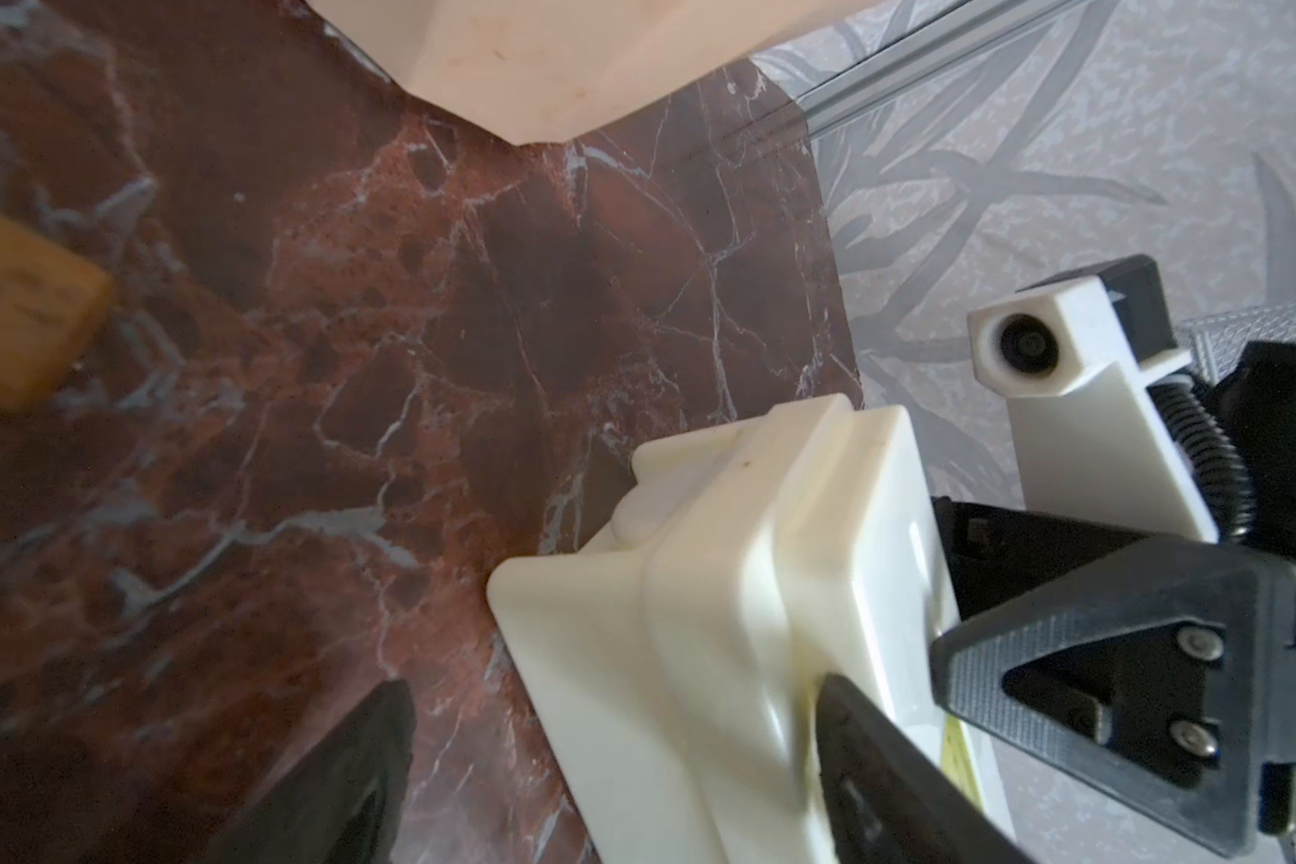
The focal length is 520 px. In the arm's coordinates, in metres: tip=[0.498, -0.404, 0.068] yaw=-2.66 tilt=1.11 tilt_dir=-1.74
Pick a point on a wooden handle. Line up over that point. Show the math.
Wooden handle: at (34, 309)
Where the gripper would land: (457, 682)
Error right in the image: about -0.083 m
Error up in the image: about 0.050 m
Image right, in the arm's axes = (cos(yaw), sin(yaw)) = (cos(-2.66), sin(-2.66)) = (-0.886, -0.463)
Image up, in the arm's axes = (-sin(yaw), cos(yaw)) = (0.463, -0.886)
Move = error right * image right + error up * image up = -0.083 * (-0.886, -0.463) + 0.050 * (0.463, -0.886) = (0.097, -0.006) m
Target = tip + move = (0.498, -0.404) + (0.097, -0.006) = (0.595, -0.410) m
Length of the move = sqrt(0.097^2 + (-0.006)^2) = 0.097 m
Lined up already (within 0.02 m)? 0.097 >= 0.02, so no
